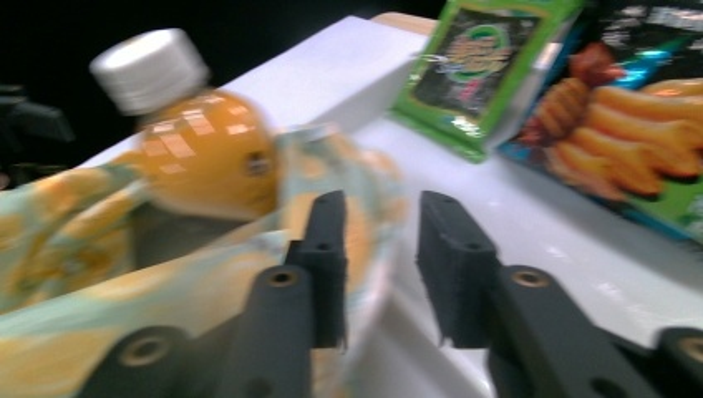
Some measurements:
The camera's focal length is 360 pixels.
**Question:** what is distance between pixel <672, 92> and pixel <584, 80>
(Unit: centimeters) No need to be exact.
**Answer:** 4 centimeters

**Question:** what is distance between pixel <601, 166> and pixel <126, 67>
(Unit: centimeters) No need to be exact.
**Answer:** 21 centimeters

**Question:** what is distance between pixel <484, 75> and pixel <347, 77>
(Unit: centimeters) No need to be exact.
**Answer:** 20 centimeters

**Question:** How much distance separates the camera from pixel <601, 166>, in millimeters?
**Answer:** 183 millimeters

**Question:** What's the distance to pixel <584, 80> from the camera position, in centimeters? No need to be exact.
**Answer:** 18 centimeters

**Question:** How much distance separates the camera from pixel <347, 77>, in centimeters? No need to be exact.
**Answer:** 44 centimeters

